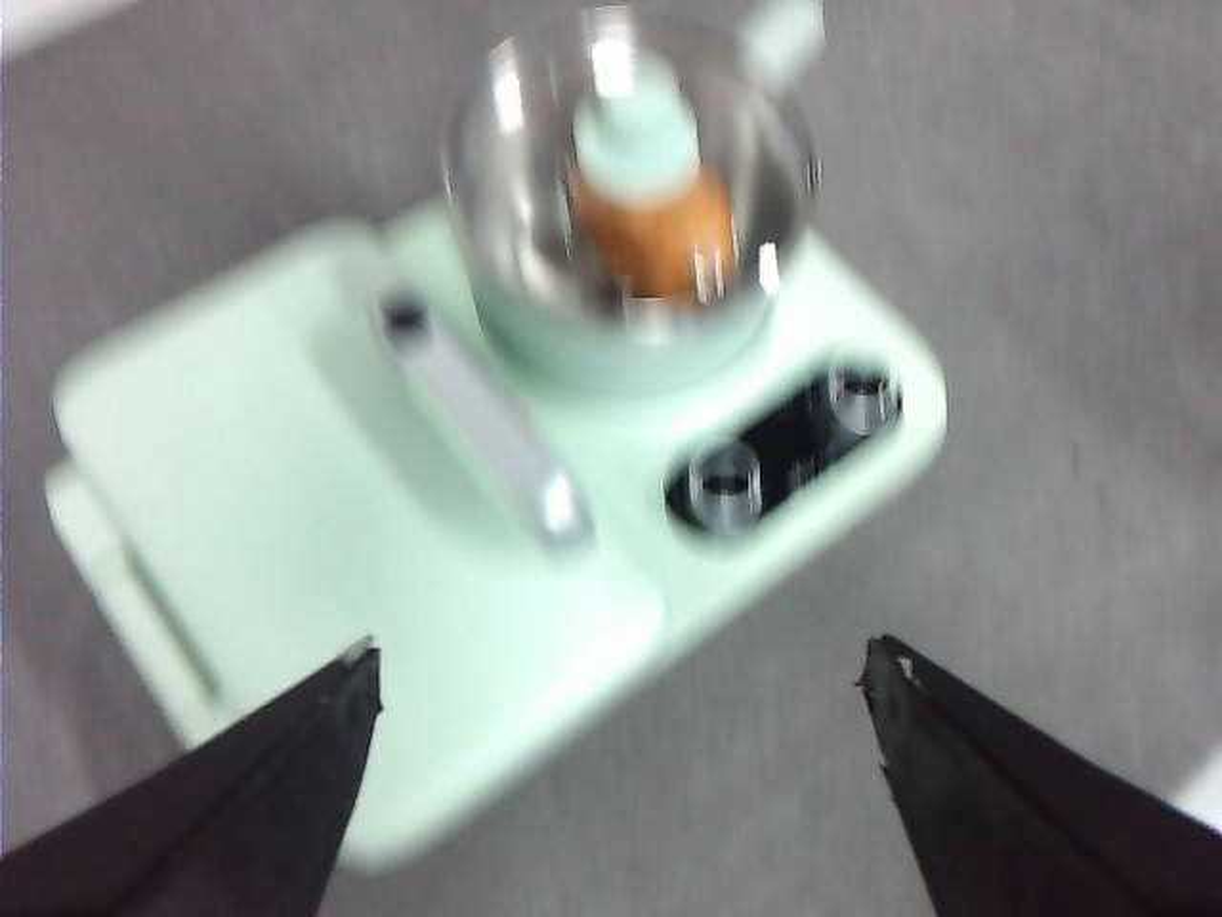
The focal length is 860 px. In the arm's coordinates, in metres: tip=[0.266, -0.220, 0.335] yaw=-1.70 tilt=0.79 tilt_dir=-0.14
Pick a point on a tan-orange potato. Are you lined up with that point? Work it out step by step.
Tan-orange potato: pixel (653, 230)
Going straight down, the gripper lands at: (626, 804)
Error right in the picture ≈ 0.012 m
Error up in the picture ≈ 0.208 m
Picture right, in the arm's axes = (cos(yaw), sin(yaw)) = (cos(-1.70), sin(-1.70)) = (-0.129, -0.992)
Picture up, in the arm's axes = (-sin(yaw), cos(yaw)) = (0.992, -0.129)
Move = error right × picture right + error up × picture up = 0.012 × (-0.129, -0.992) + 0.208 × (0.992, -0.129) = (0.205, -0.039) m
New position = tip + move = (0.266, -0.220) + (0.205, -0.039) = (0.471, -0.259) m
Length of the move = √(0.205² + (-0.039)²) = 0.209 m
Lined up (within 0.02 m)? 0.209 ≥ 0.02, so no
